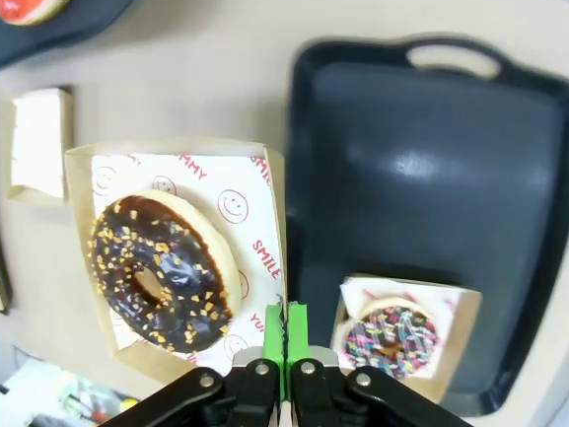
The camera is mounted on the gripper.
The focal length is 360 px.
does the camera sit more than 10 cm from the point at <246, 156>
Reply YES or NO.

YES.

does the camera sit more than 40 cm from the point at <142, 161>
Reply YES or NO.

NO.

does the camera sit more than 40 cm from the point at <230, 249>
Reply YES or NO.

NO.

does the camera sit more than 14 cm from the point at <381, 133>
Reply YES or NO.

YES.

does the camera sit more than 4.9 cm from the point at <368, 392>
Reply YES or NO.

YES.

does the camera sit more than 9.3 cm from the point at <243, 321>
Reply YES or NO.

YES.

